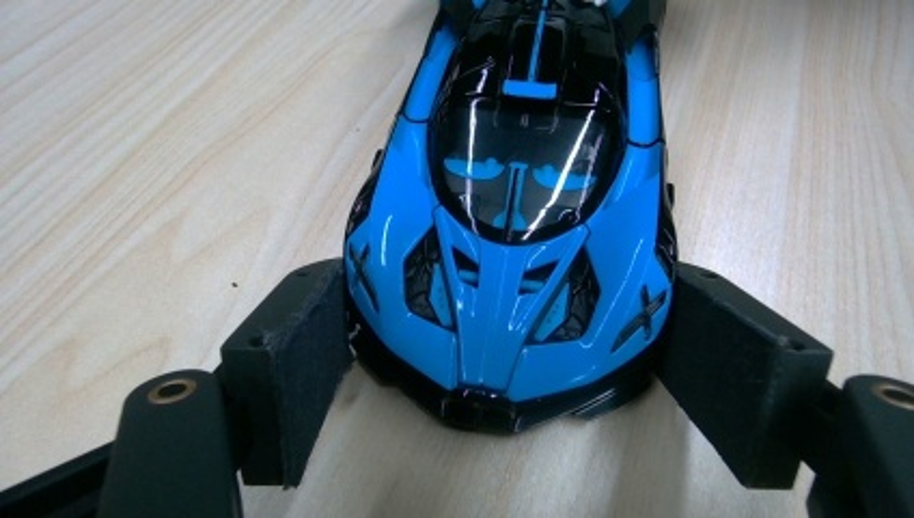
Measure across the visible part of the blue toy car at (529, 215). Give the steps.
Actual size ≈ 5.9 cm
Opposite edges: (350, 215), (669, 215)
Size in pixels = 669 - 350 = 319 px
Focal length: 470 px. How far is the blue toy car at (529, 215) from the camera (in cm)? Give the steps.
Distance from the camera = focal length × actual size / size in pixels = 470 × 5.9 / 319 = 8.7 cm
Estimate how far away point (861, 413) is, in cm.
5.5
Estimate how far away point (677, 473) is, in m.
0.093
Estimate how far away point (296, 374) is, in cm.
6.8
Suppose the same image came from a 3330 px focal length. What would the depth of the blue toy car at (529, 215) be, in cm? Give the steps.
Distance from the camera = focal length × actual size / size in pixels = 3330 × 5.9 / 319 = 61.6 cm
